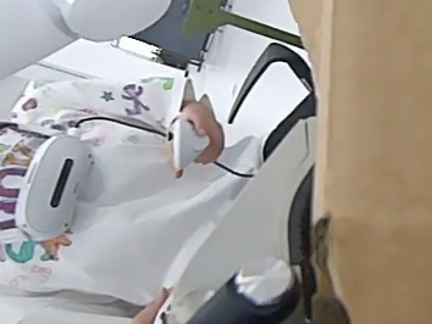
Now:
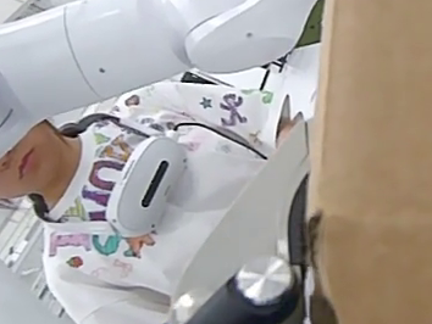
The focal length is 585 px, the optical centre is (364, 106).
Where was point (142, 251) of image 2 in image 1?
[59, 253]
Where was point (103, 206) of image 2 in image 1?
[11, 214]
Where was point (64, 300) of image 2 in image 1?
out of view
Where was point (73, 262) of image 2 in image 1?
out of view
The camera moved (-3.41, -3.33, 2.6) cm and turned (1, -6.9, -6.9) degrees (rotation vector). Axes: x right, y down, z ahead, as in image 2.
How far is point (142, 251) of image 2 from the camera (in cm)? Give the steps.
Same point in image 1: (59, 253)
Lens distortion: too large to triangulate
Depth by eye ≈ 88.7 cm
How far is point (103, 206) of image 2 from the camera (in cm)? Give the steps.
Same point in image 1: (11, 214)
Lens distortion: too large to triangulate
Depth by eye ≈ 89.5 cm
